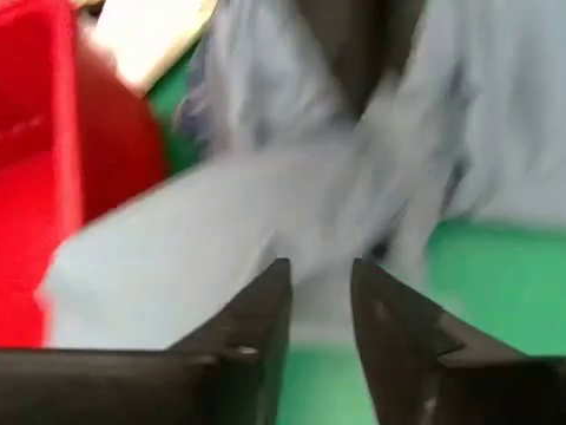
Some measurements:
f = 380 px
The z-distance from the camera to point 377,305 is 0.086 m.
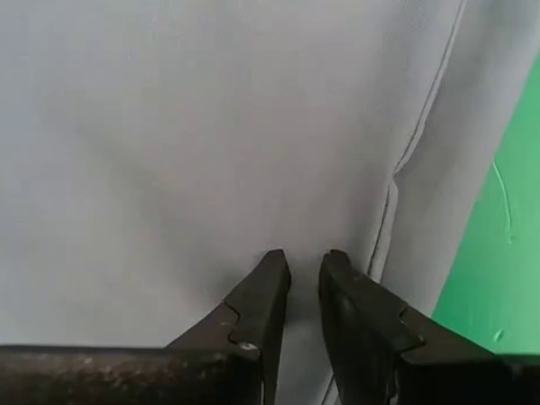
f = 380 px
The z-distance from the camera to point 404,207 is 0.110 m.
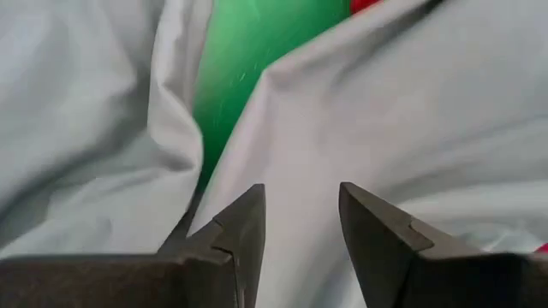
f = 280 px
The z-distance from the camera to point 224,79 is 0.258 m.
